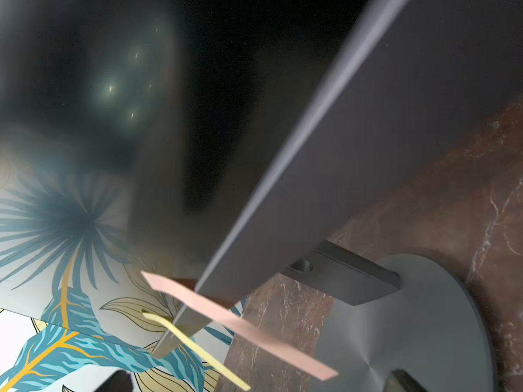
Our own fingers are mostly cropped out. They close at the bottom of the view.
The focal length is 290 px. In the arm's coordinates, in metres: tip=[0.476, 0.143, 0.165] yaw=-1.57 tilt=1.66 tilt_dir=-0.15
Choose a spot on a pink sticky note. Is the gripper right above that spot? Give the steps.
Pink sticky note: at (160, 282)
Spot straight below the gripper: below the picture
Offset right in the picture ≈ -0.005 m
Offset up in the picture ≈ 0.033 m
Picture right, in the arm's axes = (cos(yaw), sin(yaw)) = (cos(-1.57), sin(-1.57)) = (0.001, -1.000)
Picture up, in the arm's axes = (-sin(yaw), cos(yaw)) = (1.000, 0.001)
Move = offset right × picture right + offset up × picture up = -0.005 × (0.001, -1.000) + 0.033 × (1.000, 0.001) = (0.033, 0.005) m
New position = tip + move = (0.476, 0.143) + (0.033, 0.005) = (0.509, 0.148) m
Length of the move = √(0.033² + 0.005²) = 0.033 m
Lined up (within 0.02 m)? 0.033 ≥ 0.02, so no
